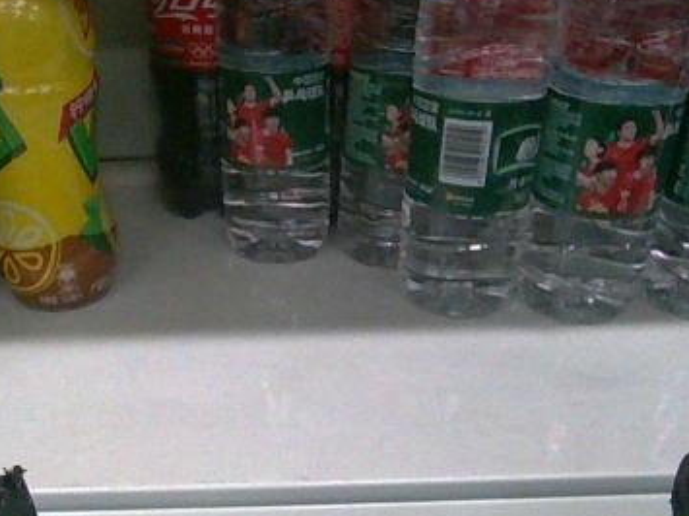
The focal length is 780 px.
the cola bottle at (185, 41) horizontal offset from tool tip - left 6.0 centimeters
